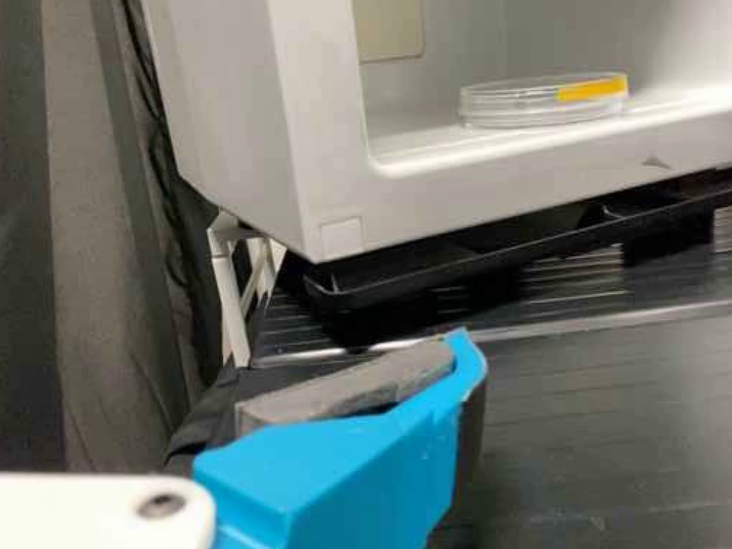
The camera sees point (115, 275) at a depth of 0.77 m.
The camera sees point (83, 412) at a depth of 0.80 m.
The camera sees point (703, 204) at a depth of 0.35 m.
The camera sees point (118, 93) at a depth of 0.73 m.
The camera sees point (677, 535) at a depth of 0.16 m.
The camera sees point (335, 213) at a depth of 0.27 m.
